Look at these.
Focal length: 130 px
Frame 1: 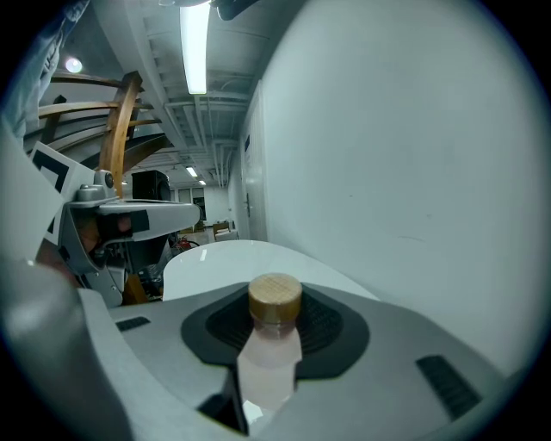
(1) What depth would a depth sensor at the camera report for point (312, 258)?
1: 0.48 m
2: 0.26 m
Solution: 1
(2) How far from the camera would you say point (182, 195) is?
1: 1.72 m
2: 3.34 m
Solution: 2
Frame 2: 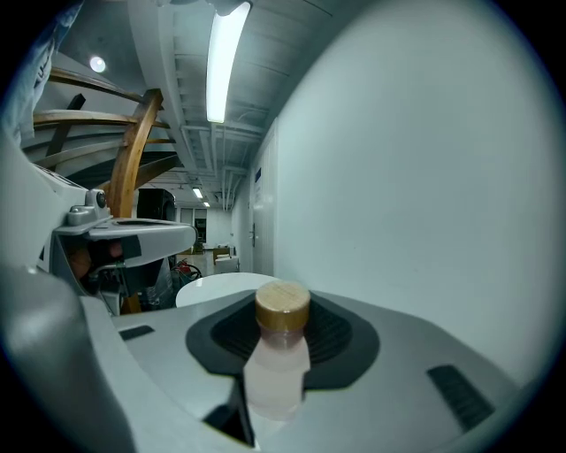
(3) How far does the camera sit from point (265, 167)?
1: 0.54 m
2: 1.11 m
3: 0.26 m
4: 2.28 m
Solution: 2
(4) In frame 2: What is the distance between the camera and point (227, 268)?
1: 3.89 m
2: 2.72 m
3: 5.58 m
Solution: 2
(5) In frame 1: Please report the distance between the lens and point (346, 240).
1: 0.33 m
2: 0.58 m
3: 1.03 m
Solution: 1
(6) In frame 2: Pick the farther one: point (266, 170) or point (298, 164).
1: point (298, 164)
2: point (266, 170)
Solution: 2
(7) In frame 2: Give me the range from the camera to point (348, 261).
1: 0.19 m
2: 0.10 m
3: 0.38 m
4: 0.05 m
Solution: 3
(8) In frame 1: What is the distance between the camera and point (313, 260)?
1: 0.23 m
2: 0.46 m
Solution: 2
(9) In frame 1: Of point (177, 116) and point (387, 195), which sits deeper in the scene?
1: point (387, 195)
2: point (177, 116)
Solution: 2
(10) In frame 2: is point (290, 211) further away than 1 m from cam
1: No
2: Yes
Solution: 1
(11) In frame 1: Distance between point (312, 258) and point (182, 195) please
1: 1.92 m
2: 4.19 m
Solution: 2
